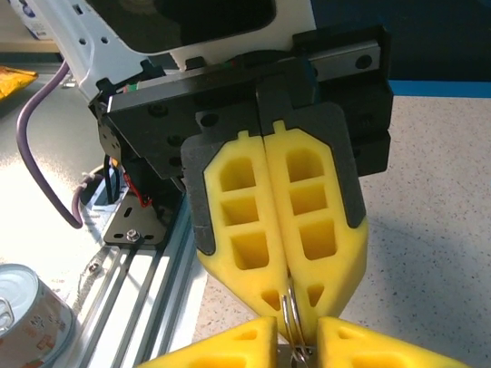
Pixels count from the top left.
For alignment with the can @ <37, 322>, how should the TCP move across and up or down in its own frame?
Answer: left: 20.5 centimeters and down: 13.7 centimeters
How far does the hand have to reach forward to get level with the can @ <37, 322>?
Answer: ~14.0 centimeters
